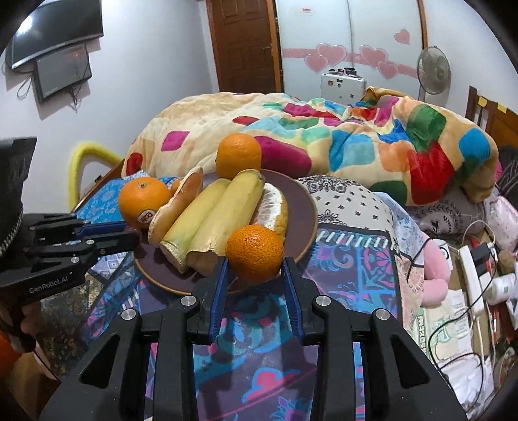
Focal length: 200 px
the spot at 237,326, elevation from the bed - 0.00 metres.
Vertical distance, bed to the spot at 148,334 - 0.07 metres.
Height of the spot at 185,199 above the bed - 0.04 metres.
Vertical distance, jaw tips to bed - 0.04 metres.
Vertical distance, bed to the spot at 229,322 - 0.00 metres.
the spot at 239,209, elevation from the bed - 0.05 metres.
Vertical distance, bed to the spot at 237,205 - 0.05 metres.
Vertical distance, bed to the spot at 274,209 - 0.03 metres.
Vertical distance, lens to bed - 0.15 metres.
